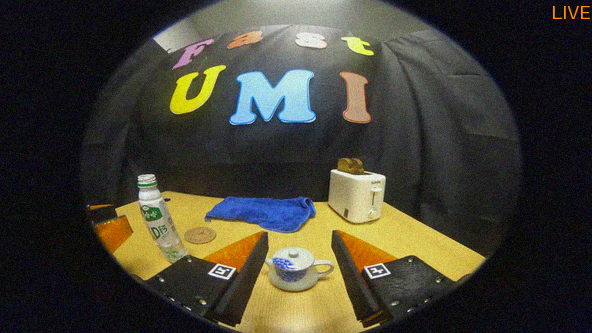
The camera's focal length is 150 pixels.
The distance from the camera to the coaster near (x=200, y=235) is 29.2 cm.
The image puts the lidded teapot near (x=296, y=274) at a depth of 14.5 cm.
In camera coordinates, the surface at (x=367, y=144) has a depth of 62.1 cm.
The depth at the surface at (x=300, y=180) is 60.8 cm.
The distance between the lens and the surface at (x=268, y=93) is 54.9 cm.
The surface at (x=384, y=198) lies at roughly 62.0 cm from the camera.
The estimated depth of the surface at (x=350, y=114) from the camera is 60.1 cm.
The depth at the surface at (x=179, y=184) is 59.3 cm.
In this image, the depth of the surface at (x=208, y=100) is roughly 53.5 cm.
